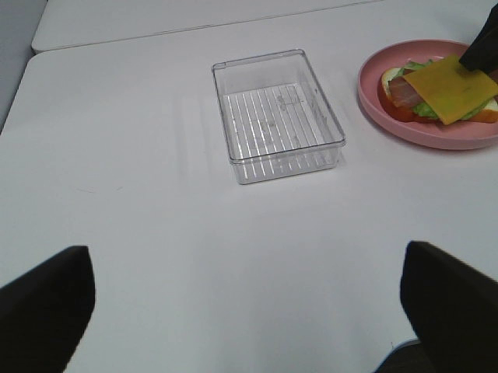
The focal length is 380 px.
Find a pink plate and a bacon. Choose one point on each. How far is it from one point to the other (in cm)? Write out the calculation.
Pink plate: at (462, 135), depth ~ 47.4 cm
Bacon: at (405, 96), depth ~ 49.3 cm
Gap across the image ~ 8.0 cm
Depth gap = 49.3 - 47.4 = 1.9 cm
Distance = sqrt(gap across the image**2 + depth gap**2) = sqrt(8.0**2 + 1.9**2) = 8.2 cm
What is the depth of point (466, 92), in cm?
48.5
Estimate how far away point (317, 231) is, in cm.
41.2
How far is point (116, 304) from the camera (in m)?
0.38
